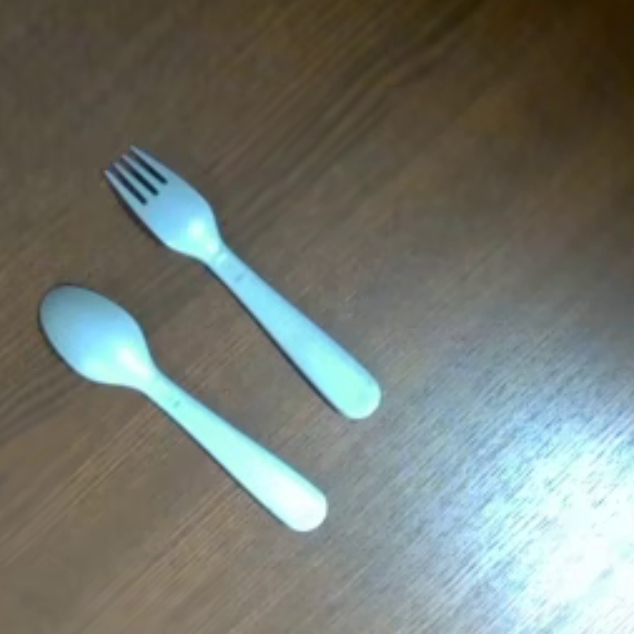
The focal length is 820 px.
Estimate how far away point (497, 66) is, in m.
0.371
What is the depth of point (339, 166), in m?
0.367
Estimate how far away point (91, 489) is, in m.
0.368
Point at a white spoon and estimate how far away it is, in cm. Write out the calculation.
Location: (91, 329)
Opposite edges: (49, 293), (304, 530)
Span in the image = sqrt((304 - 49)^2 + (530 - 293)^2) = 348 px
Physical span: about 15.8 cm
Depth = focal length * physical span / span in the image = 820 * 15.8 / 348 = 37.2 cm
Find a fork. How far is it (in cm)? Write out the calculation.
Location: (159, 194)
Opposite edges: (120, 157), (371, 409)
Span in the image = sqrt((371 - 120)^2 + (409 - 157)^2) = 356 px
Physical span: about 15.9 cm
Depth = focal length * physical span / span in the image = 820 * 15.9 / 356 = 36.6 cm
